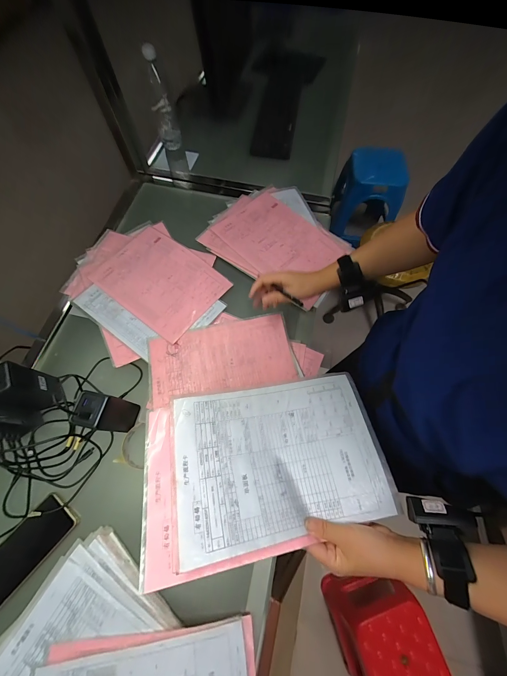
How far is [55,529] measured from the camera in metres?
0.56

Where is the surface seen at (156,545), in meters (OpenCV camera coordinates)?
(-0.118, 0.253, 0.314)

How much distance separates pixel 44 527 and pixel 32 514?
0.16m

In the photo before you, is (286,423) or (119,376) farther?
(119,376)

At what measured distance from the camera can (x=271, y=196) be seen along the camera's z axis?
29.79 inches

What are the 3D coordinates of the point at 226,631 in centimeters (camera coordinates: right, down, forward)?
(-4.2, 44.7, 39.3)

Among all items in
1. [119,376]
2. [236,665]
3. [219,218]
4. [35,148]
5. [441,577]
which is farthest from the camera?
[35,148]

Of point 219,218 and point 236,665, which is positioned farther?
point 219,218

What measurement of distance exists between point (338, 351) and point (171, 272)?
4.028 feet

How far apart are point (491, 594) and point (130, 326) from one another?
681mm

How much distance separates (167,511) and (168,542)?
3.2 centimetres

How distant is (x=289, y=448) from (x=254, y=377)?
6.94 inches

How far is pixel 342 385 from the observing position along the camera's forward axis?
44.4 centimetres

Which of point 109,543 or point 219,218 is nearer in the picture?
point 109,543

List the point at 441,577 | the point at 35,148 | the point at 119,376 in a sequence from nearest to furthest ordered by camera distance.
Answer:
the point at 441,577 → the point at 119,376 → the point at 35,148

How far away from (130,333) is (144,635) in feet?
1.68

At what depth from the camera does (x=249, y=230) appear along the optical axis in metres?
0.71

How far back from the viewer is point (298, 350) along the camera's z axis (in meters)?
0.58

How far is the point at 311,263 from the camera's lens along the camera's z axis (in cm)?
66.6

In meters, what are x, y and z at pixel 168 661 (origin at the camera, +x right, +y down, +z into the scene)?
(-0.124, 0.471, 0.375)

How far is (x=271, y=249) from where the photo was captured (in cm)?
68.1

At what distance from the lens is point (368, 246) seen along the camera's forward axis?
16.91 inches

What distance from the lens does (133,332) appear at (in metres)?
0.58
